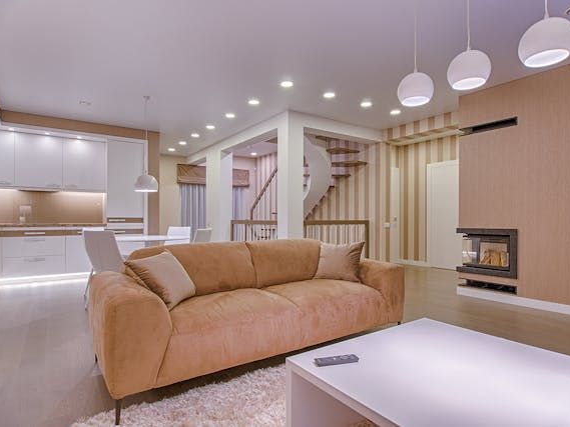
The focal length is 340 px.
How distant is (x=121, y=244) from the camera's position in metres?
6.14

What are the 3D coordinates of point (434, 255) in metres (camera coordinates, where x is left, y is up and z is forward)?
(-3.02, -0.85, 6.91)

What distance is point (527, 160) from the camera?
407cm

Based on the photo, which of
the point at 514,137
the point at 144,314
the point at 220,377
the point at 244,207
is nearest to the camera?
the point at 144,314

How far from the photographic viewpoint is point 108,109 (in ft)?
17.5

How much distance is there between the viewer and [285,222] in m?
5.36

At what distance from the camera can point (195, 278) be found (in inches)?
104

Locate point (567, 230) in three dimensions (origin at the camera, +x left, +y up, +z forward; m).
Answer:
(-3.10, -0.19, 3.75)

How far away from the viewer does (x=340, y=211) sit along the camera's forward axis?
7600mm

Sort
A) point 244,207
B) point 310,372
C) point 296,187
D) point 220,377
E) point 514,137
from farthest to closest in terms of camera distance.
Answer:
point 244,207 > point 296,187 > point 514,137 > point 220,377 > point 310,372

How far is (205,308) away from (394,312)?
1.64 meters

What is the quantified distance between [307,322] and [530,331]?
2.25m

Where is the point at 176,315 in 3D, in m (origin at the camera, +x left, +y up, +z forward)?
(0.65, -0.61, 2.05)

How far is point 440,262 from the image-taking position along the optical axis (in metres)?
6.80

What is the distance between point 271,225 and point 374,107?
3.05 metres

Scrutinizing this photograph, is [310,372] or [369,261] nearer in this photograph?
[310,372]

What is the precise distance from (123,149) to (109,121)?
567mm

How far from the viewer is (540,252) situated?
3966 millimetres

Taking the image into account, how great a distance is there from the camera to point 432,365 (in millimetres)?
1463

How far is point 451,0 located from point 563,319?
330 centimetres

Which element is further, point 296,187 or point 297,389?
point 296,187

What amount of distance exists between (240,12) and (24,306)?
158 inches

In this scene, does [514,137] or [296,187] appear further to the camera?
[296,187]
